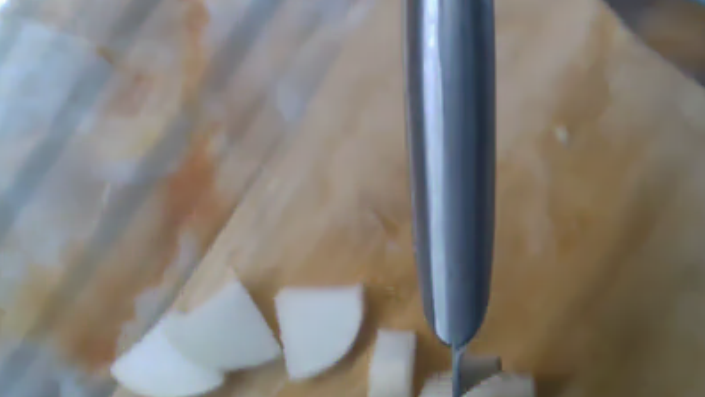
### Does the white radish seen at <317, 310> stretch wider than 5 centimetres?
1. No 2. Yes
1. No

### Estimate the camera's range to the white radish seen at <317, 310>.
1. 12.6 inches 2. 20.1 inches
1. 12.6 inches

